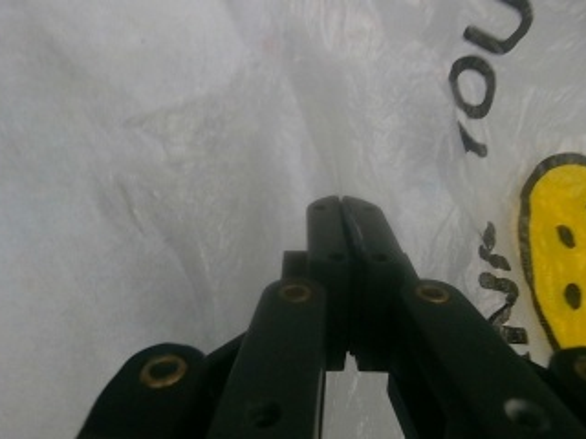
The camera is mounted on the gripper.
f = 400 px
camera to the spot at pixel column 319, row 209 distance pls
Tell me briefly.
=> About 114 millimetres.
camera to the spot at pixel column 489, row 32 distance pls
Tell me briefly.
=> About 215 millimetres.
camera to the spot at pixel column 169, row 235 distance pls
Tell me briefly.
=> About 134 millimetres.
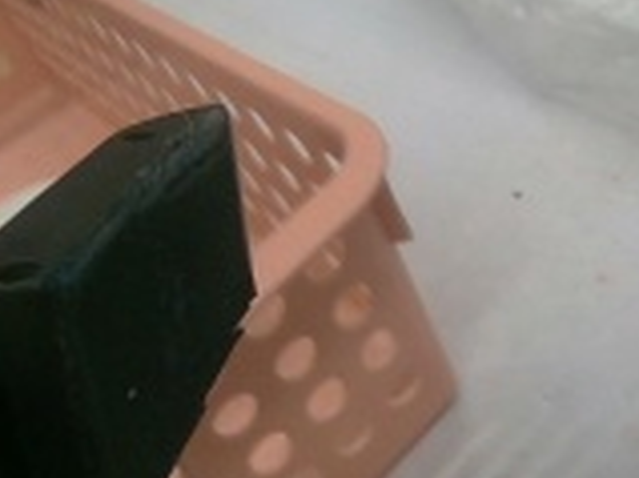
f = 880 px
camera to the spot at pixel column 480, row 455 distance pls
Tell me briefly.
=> About 203 millimetres.
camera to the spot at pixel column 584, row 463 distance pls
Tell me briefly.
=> About 190 millimetres.
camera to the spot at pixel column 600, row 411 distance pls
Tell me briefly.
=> About 196 millimetres.
